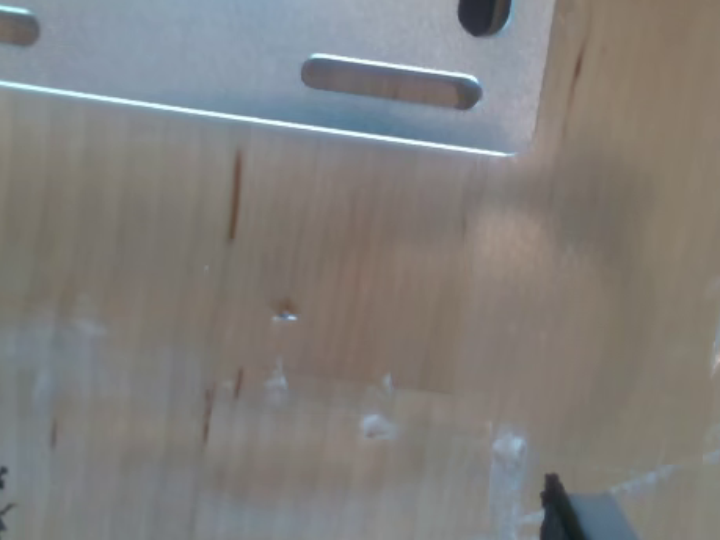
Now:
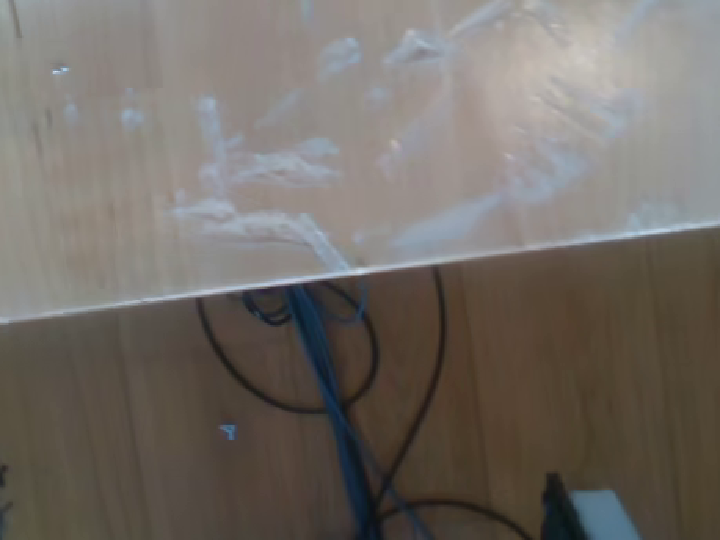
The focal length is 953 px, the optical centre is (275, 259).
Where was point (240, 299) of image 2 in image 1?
hidden
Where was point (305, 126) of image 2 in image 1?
[657, 526]
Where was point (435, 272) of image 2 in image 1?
hidden
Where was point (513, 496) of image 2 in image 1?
out of view
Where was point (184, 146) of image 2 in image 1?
[450, 499]
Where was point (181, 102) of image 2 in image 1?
[468, 429]
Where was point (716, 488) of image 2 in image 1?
out of view
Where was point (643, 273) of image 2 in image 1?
hidden
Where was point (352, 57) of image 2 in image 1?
out of view
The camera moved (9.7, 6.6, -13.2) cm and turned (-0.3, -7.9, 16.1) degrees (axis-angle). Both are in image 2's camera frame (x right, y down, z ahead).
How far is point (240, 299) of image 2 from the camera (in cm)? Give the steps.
Match in image 1: hidden, so can't triangulate
Depth ≈ 108.7 cm
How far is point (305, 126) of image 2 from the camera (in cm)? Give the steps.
Match in image 1: (657, 526)
Lens distortion: small
With the camera's turn undone = (657, 526) rotated by (0.3, 7.9, -16.1) degrees = (882, 396)
Disparity in x = 882 - 305 = 577 px
Pixels from centre = 882 - 275 = 607 px
Depth = (focal length * move right - pixels from centre * move ahead) / disparity = (953 * 9.7 - 607 * (-13.2)) / 577 = (9244.1 - (-8012.4)) / 577 = 17256.5 / 577 = 29.9 cm
